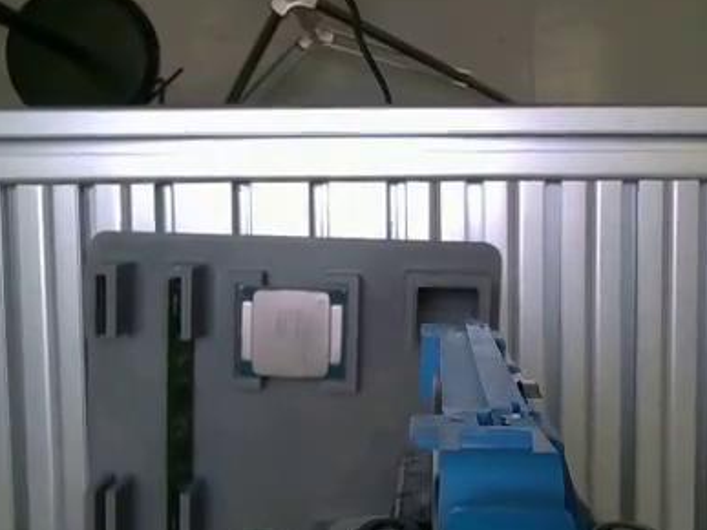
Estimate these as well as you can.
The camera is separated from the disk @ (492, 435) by 12.6 cm.
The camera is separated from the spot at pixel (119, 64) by 114.3 cm.
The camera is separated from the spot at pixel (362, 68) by 112.0 cm.
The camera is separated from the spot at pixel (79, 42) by 116.0 cm.
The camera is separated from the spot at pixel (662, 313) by 36.1 cm.
